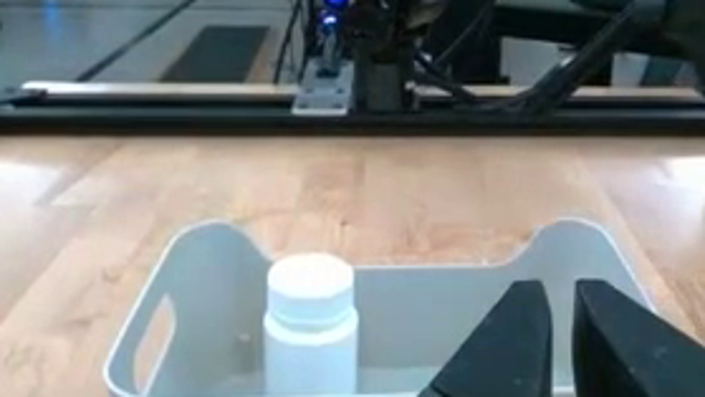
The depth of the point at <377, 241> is 55.2 cm.
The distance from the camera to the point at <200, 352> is 39.1 cm.
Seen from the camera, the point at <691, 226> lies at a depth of 55.9 cm.
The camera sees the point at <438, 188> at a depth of 63.6 cm.
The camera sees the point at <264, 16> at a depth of 393.4 cm.
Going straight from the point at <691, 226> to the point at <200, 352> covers 35.6 cm.
